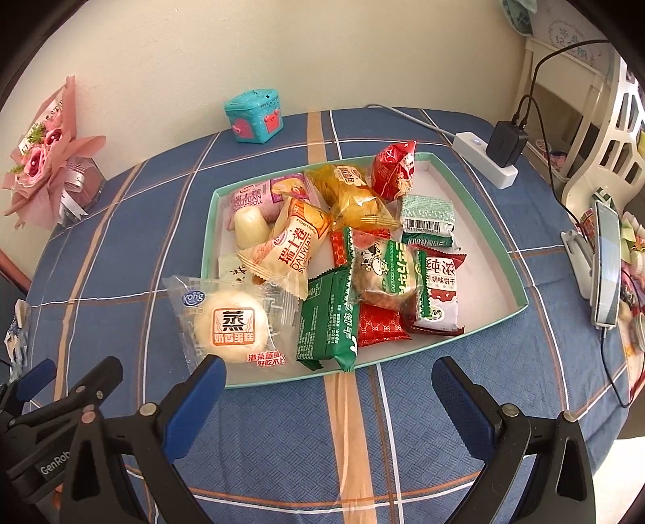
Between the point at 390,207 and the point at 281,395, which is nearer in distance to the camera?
the point at 281,395

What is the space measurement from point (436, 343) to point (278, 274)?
0.14 metres

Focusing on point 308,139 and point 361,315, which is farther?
point 308,139

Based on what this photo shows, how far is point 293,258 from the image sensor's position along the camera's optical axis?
199 mm

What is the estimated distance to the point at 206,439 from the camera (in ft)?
0.56

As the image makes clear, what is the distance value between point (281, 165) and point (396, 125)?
23.4cm

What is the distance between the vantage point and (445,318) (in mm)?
181

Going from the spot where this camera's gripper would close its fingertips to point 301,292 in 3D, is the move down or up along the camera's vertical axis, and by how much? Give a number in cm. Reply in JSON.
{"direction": "up", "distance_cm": 3.0}

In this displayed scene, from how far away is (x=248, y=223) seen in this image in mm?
231

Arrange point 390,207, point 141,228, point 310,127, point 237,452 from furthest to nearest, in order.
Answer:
point 310,127
point 141,228
point 390,207
point 237,452

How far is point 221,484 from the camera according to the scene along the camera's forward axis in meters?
0.15

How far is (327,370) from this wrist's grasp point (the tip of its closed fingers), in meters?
0.06

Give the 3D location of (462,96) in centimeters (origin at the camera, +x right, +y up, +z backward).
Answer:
(31.1, 43.2, -38.2)

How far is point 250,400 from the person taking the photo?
0.19 metres

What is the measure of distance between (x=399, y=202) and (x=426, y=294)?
0.12 m

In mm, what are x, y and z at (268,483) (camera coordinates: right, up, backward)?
(-48, -162, -150)

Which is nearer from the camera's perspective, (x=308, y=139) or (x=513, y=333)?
(x=513, y=333)

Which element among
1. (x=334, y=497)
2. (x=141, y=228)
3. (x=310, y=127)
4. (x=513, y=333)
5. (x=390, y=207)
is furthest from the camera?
(x=310, y=127)

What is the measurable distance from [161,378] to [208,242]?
6.03 inches

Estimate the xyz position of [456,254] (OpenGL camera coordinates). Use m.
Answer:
(0.121, 0.027, -0.208)

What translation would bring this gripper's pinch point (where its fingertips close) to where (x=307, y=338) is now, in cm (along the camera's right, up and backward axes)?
(-1.5, -0.4, -5.3)

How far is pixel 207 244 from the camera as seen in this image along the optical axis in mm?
237

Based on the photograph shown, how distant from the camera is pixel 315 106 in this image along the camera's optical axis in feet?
1.37

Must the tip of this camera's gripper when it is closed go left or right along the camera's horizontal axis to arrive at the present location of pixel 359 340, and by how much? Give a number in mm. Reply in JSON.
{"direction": "right", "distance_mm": 24}

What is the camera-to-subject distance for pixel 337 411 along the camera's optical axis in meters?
0.18

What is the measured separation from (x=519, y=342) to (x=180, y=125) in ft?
2.27

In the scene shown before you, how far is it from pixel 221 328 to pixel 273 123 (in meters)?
0.38
